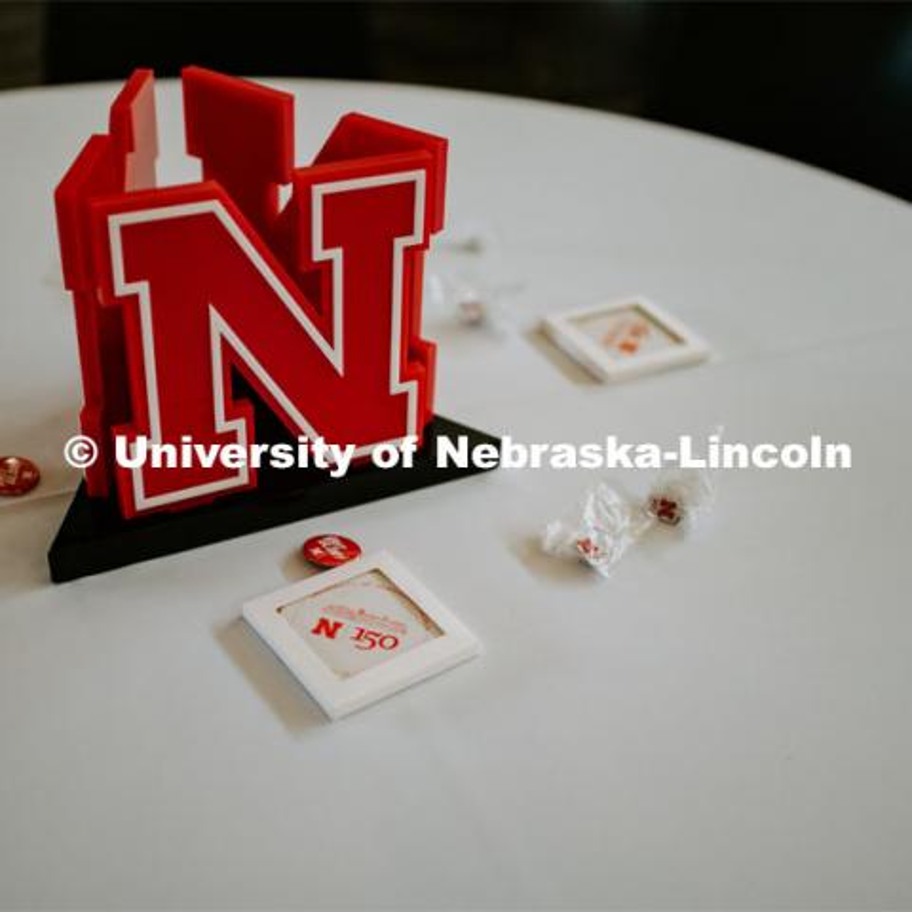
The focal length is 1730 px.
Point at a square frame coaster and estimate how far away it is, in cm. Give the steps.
Pixel: (360, 633)
Endpoints: (246, 620), (479, 643)
Size in pixels = √((479 - 246)² + (643 - 620)²) = 234 px
Actual size ≈ 12.2 cm
Distance = focal length · actual size / size in pixels = 1730 · 12.2 / 234 = 90.2 cm
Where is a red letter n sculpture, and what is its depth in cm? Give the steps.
Pixel: (247, 285)
Endpoints: (92, 494), (369, 118)
Size in pixels = √((369 - 92)² + (494 - 118)²) = 467 px
Actual size ≈ 25.3 cm
Distance = focal length · actual size / size in pixels = 1730 · 25.3 / 467 = 93.7 cm
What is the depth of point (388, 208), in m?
0.938
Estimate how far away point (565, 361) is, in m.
1.158
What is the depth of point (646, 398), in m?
1.120
